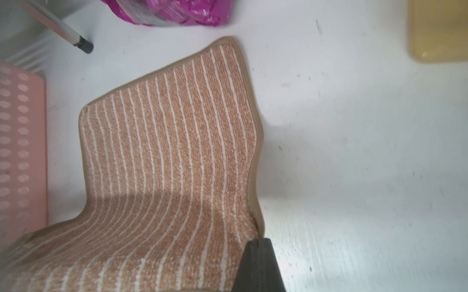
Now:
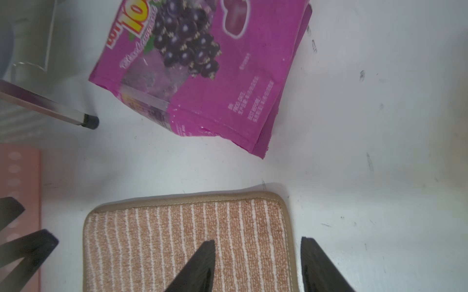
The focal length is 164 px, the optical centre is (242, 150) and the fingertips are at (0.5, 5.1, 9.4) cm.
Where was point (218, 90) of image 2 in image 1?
out of view
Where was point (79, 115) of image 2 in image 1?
[75, 34]
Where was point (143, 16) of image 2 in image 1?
out of view
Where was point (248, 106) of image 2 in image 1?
out of view
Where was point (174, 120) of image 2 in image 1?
out of view
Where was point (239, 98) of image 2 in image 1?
out of view
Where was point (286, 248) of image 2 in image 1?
[242, 78]
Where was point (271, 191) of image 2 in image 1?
[226, 37]
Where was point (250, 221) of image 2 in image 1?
[211, 65]
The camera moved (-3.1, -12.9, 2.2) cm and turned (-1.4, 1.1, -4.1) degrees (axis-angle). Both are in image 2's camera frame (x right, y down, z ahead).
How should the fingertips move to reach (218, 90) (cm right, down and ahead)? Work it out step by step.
Same point in image 1: out of view, so can't triangulate
Estimated depth ≈ 12.3 cm
Right of the camera ≈ -1.8 cm
Down from the camera ≈ -4.3 cm
Offset = (right, down, depth) - fingertips = (-1.8, -4.3, 12.3) - (0.5, 5.1, 9.4) = (-2.3, -9.4, 2.9) cm
Would closing now pinch that exact spot? no
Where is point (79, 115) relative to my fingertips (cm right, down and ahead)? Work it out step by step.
Same point in image 1: (75, 34)
Lens distortion: small
With the camera's turn undone = (75, 34) rotated by (1.4, -1.1, 4.1) degrees = (74, 13)
Disparity in y = 13 - 115 = -102 px
Pixels from centre = 13 - 150 = -137 px
Depth = (focal length · move down - pixels from centre · move ahead) / disparity = (164 · (-12.9) - (-137) · 2.2) / (-102) = (-2115.6 - (-301.4)) / (-102) = -1814.2 / (-102) = 17.8 cm
Right of the camera ≈ -17.8 cm
Down from the camera ≈ -3.6 cm
Offset = (right, down, depth) - fingertips = (-17.8, -3.6, 17.8) - (0.5, 5.1, 9.4) = (-18.3, -8.7, 8.4) cm
Would closing now pinch that exact spot? no
